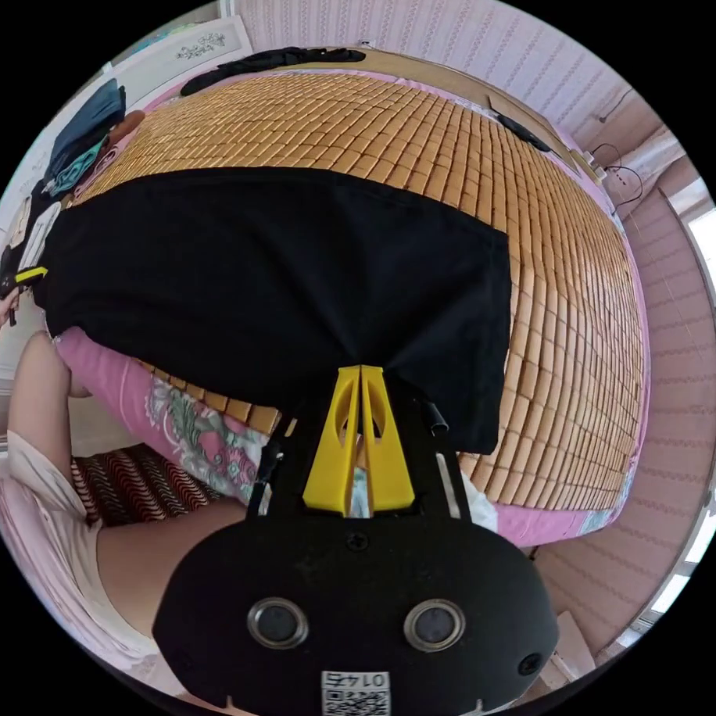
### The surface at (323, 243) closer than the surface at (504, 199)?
Yep

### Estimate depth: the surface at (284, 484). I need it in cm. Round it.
About 6 centimetres

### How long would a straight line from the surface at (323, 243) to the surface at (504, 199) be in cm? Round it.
About 30 centimetres

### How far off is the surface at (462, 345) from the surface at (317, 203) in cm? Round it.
About 21 centimetres

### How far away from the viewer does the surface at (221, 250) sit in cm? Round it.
About 19 centimetres

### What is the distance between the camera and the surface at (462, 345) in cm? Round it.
About 20 centimetres

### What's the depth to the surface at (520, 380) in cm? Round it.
About 21 centimetres

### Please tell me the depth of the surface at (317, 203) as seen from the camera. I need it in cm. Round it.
About 20 centimetres

